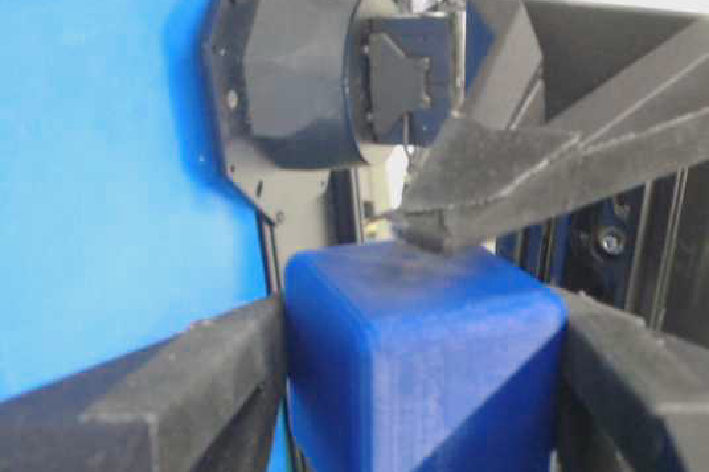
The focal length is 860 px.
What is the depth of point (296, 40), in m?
0.556
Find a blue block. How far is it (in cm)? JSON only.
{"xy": [419, 385], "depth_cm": 12.5}
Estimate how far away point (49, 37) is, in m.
0.420
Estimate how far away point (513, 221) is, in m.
0.148
